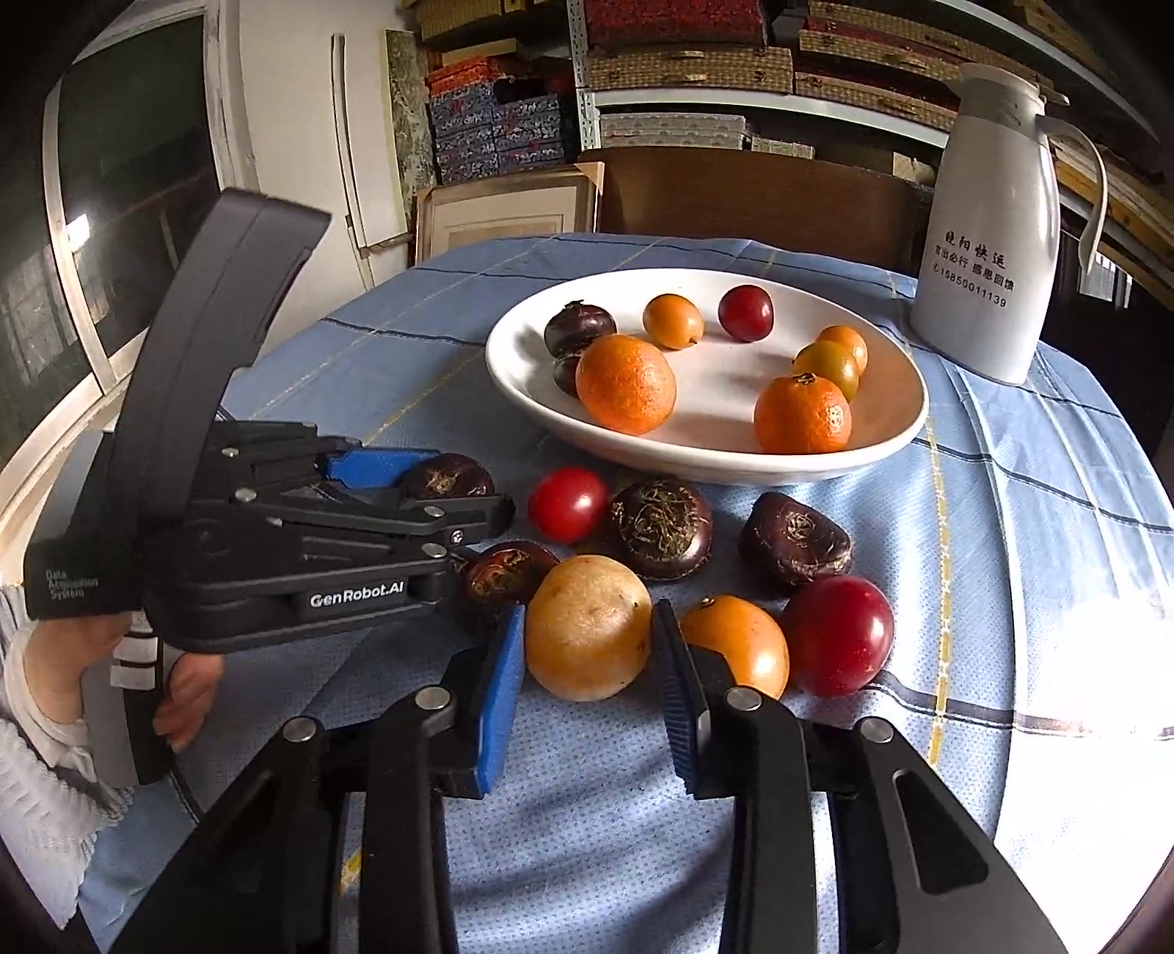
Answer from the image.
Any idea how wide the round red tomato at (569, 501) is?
2.7 cm
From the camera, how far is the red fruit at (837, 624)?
11.2 cm
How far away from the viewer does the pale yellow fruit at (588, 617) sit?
11.5 cm
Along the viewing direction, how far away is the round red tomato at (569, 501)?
16.8 cm
